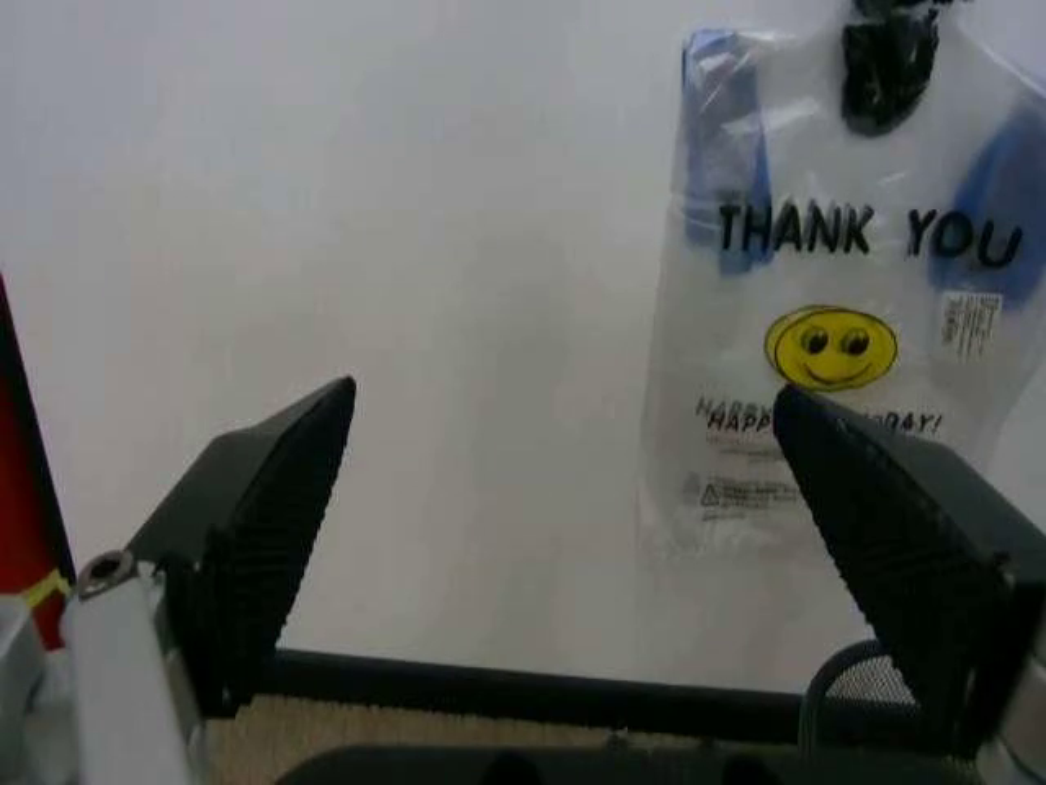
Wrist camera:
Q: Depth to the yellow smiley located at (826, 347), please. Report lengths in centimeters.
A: About 48.3 centimeters
